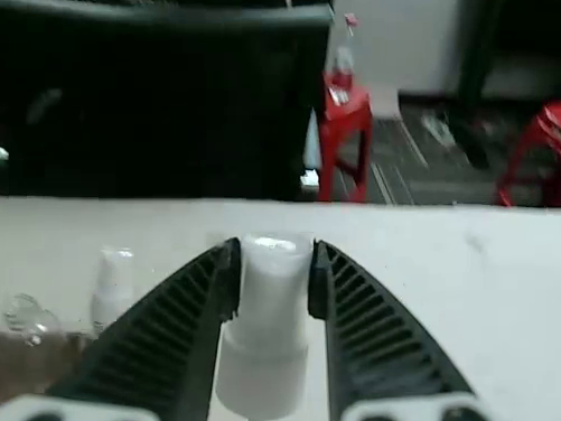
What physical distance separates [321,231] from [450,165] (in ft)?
5.320

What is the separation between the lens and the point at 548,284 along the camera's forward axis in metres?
0.569

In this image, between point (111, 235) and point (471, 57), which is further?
point (471, 57)

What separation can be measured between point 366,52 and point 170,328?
2263mm

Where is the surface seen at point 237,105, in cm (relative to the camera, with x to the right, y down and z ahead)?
(-5.8, -14.4, 68.8)

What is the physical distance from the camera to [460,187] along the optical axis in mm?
1946

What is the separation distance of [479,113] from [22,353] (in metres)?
2.472

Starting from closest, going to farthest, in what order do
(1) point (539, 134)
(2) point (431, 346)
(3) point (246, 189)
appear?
(2) point (431, 346) < (3) point (246, 189) < (1) point (539, 134)

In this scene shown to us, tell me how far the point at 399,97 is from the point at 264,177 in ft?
5.867

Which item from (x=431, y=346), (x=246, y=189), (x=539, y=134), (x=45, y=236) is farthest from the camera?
(x=539, y=134)

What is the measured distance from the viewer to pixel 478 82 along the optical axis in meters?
2.290

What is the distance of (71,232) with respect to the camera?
55.8cm

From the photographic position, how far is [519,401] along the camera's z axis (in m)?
0.440

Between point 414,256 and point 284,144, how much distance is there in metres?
0.268

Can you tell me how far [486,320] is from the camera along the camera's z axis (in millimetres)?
518

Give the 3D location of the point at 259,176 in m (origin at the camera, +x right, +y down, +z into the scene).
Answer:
(-0.033, -0.053, 0.786)

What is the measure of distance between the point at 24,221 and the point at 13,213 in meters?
0.021

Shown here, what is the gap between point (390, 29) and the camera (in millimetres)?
2166

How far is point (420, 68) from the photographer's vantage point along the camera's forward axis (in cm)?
227.5

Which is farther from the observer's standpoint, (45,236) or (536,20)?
(536,20)

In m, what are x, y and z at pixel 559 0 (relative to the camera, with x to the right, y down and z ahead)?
(1.149, -0.865, 2.052)

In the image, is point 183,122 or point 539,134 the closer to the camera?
point 183,122

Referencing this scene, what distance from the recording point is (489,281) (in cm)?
56.8
